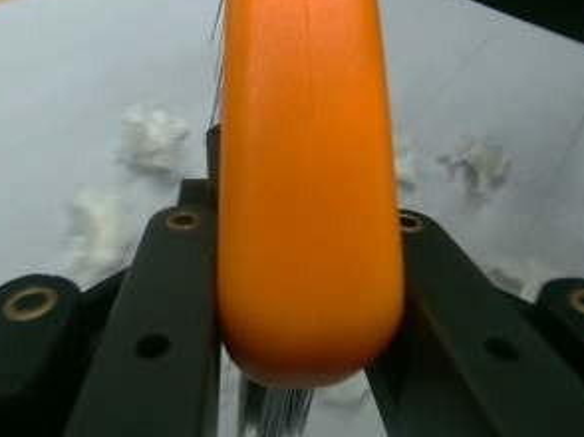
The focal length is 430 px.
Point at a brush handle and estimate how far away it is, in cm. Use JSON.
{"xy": [308, 259], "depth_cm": 6.6}
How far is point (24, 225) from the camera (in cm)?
21.0
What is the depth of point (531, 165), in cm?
28.0
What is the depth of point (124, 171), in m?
0.238
